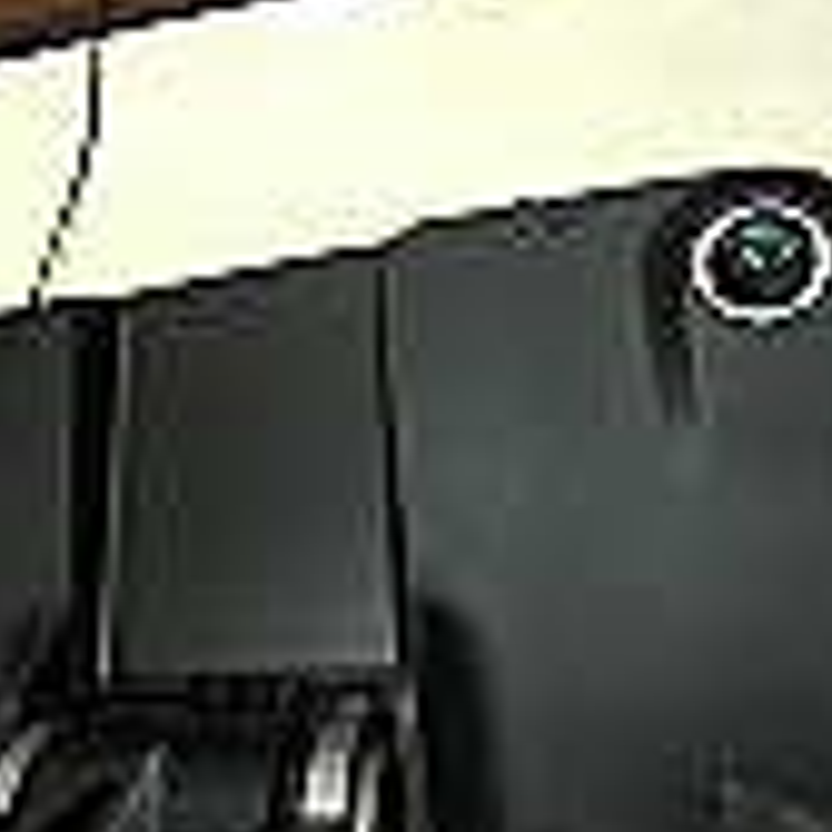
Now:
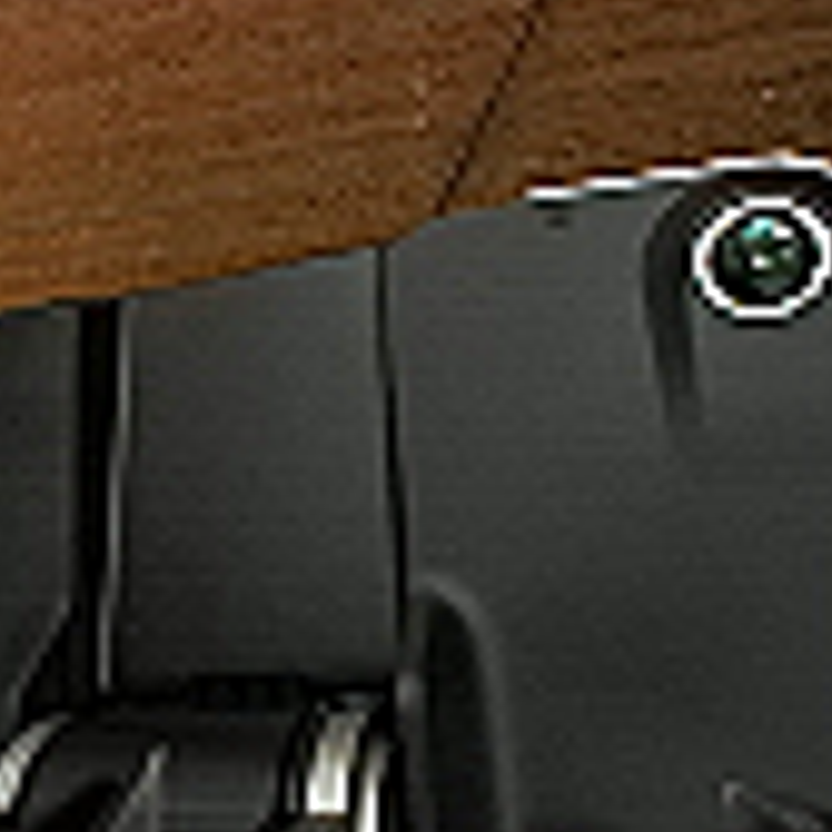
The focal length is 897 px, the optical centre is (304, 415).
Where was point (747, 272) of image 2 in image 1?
[747, 273]
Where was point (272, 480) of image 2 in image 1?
[271, 481]
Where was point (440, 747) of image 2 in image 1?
[439, 748]
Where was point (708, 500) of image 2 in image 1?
[706, 501]
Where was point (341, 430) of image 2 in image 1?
[341, 431]
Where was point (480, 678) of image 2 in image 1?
[479, 679]
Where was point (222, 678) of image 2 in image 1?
[222, 678]
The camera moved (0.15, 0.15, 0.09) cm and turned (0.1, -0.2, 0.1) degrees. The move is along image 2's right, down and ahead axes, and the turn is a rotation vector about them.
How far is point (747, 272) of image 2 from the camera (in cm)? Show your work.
In image 1: (747, 273)
Lens distortion: small
With the camera's turn undone = (747, 273) rotated by (-0.1, 0.2, -0.1) degrees = (751, 274)
Parallax in x = 751 - 747 = 4 px, too small to triangulate
Estimated depth ≈ 40.9 cm
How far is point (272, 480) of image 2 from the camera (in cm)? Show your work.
In image 1: (271, 481)
Lens distortion: small
With the camera's turn undone = (271, 481) rotated by (-0.1, 0.2, -0.1) degrees = (274, 483)
Parallax in y = 483 - 480 = 3 px, too small to triangulate
Estimated depth ≈ 51.2 cm
